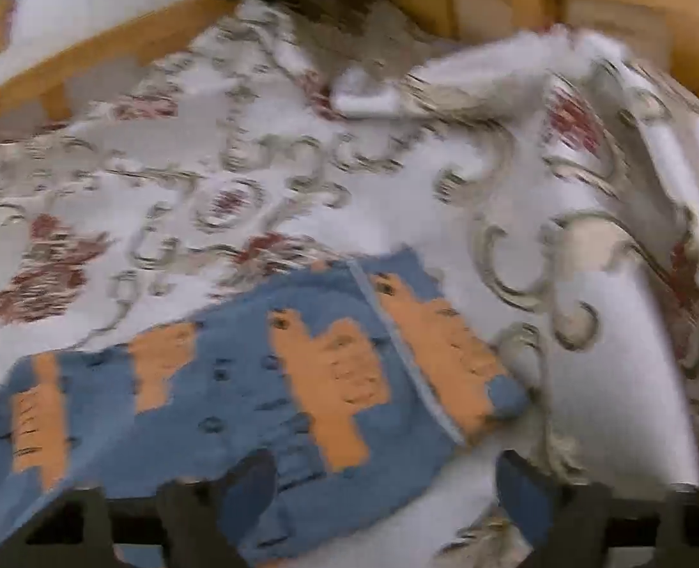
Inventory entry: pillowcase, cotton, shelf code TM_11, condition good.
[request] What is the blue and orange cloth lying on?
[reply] A whitish floral-patterned cover
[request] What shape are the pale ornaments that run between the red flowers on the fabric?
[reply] Curling scrolls
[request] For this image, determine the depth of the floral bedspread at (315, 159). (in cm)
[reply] 39.0 centimeters
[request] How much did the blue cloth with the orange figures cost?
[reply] The photo doesn't show what the blue cloth cost, so I can't tell.
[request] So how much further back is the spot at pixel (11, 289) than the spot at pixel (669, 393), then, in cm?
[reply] 26.9 centimeters
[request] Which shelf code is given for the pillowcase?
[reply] TM_11
